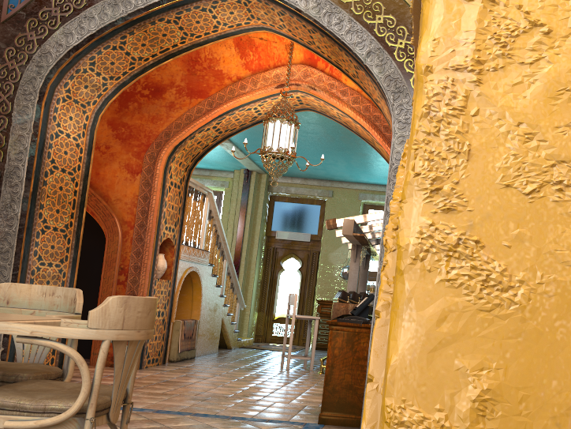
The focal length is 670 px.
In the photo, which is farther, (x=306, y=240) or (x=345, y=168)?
(x=306, y=240)

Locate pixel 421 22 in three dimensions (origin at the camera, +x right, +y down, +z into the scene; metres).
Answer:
(0.20, -0.29, 1.03)

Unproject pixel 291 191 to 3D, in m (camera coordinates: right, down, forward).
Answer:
(0.17, -0.60, 18.29)

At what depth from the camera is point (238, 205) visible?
18.0 metres

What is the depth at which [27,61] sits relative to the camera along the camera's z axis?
25.3 feet

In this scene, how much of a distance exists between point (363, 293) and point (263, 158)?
3279 mm

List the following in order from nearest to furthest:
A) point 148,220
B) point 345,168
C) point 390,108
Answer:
point 390,108
point 148,220
point 345,168

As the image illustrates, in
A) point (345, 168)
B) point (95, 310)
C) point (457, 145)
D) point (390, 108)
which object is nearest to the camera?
point (457, 145)

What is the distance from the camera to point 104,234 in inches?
458

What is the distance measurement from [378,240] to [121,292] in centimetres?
600

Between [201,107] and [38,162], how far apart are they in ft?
11.5

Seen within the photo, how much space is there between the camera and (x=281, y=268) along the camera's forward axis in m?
18.3

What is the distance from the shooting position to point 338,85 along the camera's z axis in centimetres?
1030

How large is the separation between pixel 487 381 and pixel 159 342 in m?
10.6

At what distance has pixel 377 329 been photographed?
105 centimetres

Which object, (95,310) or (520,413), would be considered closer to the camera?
(520,413)

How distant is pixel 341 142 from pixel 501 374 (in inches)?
512

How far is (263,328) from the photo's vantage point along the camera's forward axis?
59.3 feet

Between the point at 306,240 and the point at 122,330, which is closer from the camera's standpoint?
the point at 122,330

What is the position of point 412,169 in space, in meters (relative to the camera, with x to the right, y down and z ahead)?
(0.18, -0.07, 0.97)

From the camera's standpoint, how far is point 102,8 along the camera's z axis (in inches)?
297

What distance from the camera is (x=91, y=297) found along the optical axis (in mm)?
11518

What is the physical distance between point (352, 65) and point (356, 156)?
292 inches
